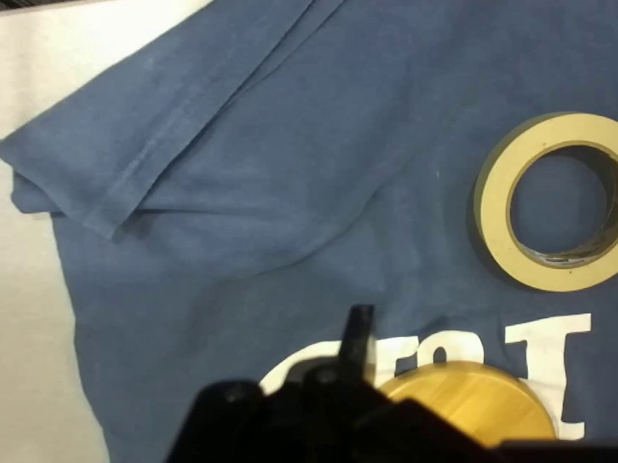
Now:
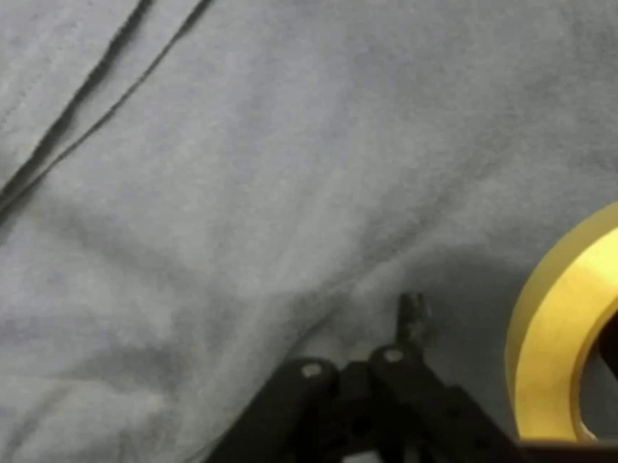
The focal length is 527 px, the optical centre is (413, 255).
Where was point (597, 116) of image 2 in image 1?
[521, 76]
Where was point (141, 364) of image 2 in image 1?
[282, 205]
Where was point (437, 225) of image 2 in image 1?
[442, 130]
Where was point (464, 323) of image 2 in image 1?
[454, 181]
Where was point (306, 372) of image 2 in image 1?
on the gripper
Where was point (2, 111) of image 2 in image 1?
[222, 64]
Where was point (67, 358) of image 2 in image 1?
[241, 201]
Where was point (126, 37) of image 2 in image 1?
[288, 27]
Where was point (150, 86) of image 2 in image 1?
[297, 53]
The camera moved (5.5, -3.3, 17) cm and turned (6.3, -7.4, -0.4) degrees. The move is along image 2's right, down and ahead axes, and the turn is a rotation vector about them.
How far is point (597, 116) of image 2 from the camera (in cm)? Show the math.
Same point in image 1: (521, 76)
Lens distortion: small
Without the rotation = (521, 76) rotated by (-6.3, 7.4, 0.4) degrees = (591, 135)
Shift in y = 135 − 116 = 19 px
Pixels from centre = 135 − 255 = -120 px
Depth = (focal length × move down − pixels from centre × move ahead) / shift = (527 × (-3.3) − (-120) × 17) / 19 = (-1739.1 − (-2040)) / 19 = 300.9 / 19 = 15.8 cm
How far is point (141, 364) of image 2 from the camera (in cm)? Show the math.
Same point in image 1: (282, 205)
Lens distortion: small
Without the rotation = (282, 205) rotated by (-6.3, 7.4, 0.4) degrees = (353, 263)
Shift in x = 353 − 141 = 212 px
Pixels from centre = 353 − 413 = -60 px
Depth = (focal length × move right − pixels from centre × move ahead) / shift = (527 × 5.5 − (-60) × 17) / 212 = (2898.5 − (-1020)) / 212 = 3918.5 / 212 = 18.5 cm
